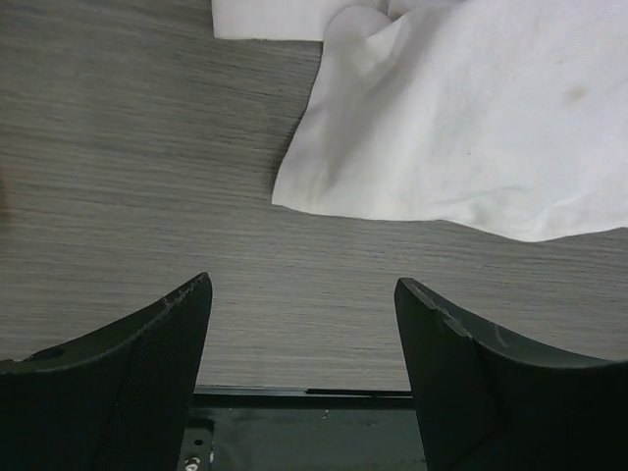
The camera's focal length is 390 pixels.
**Question:** Judging from the image, how far is pixel [281, 95] from pixel [489, 293]?
A: 0.556 m
B: 0.197 m
C: 0.117 m
D: 0.331 m
**Answer:** B: 0.197 m

**Question:** Judging from the image, how far is pixel [307, 78] from pixel [461, 266]?
A: 0.158 m
B: 0.301 m
C: 0.083 m
D: 0.044 m
**Answer:** A: 0.158 m

**Question:** Judging from the image, how far is pixel [198, 110] from pixel [314, 363]?
A: 0.120 m
B: 0.186 m
**Answer:** B: 0.186 m

**Question:** camera to pixel [198, 110] distance pls
A: 0.041 m
B: 0.195 m
C: 0.089 m
**Answer:** B: 0.195 m

**Question:** camera to pixel [314, 363] distance pls
A: 0.044 m
B: 0.278 m
C: 0.151 m
D: 0.082 m
**Answer:** B: 0.278 m

**Question:** Depth-wise, how much farther is pixel [461, 266] than pixel [307, 78]?
A: 0.029 m
B: 0.064 m
C: 0.020 m
D: 0.043 m
**Answer:** B: 0.064 m

**Question:** Camera distance of pixel [281, 95]?
A: 0.198 m
B: 0.140 m
C: 0.395 m
D: 0.280 m
**Answer:** A: 0.198 m

**Question:** Looking at this photo, what's the depth of pixel [489, 293]?
A: 0.275 m
B: 0.193 m
C: 0.096 m
D: 0.136 m
**Answer:** A: 0.275 m

